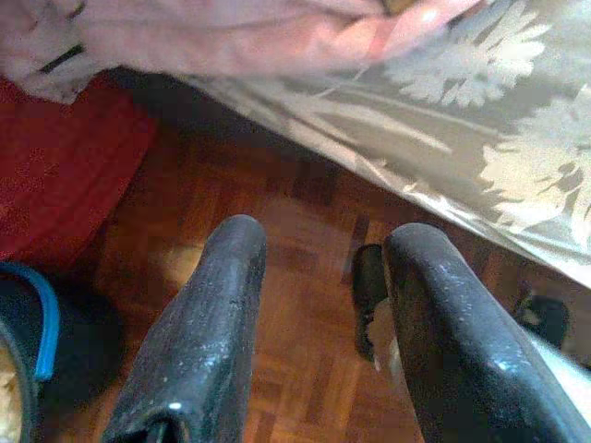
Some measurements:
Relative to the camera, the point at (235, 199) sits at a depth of 661 millimetres.
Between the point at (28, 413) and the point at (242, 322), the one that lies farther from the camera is the point at (28, 413).
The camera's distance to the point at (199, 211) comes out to 662 millimetres.
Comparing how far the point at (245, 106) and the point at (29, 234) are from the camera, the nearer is the point at (245, 106).
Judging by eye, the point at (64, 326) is 449 millimetres from the camera.
